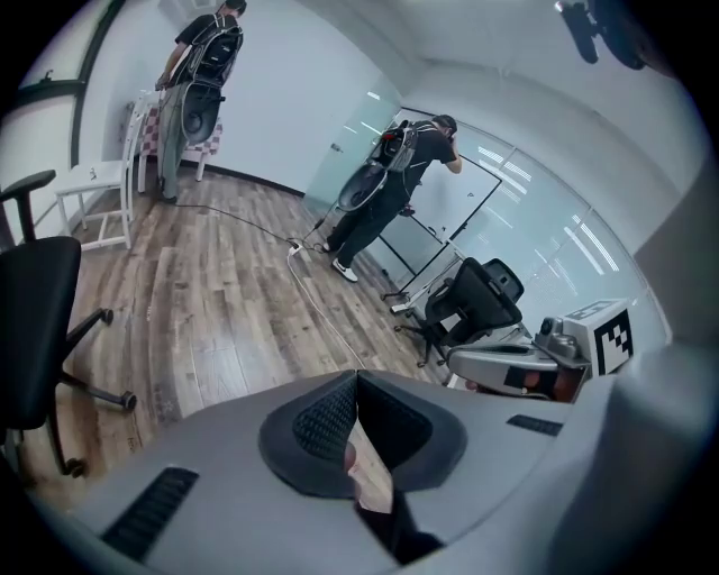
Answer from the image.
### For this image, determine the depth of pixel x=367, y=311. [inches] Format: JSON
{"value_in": 59.1}

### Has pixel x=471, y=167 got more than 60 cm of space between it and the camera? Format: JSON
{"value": true}

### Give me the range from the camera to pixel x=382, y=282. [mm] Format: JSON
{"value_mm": 2112}

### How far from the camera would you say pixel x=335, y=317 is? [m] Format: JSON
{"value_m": 1.224}

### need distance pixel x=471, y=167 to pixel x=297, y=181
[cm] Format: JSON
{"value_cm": 240.9}

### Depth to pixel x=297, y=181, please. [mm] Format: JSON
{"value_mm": 2369}

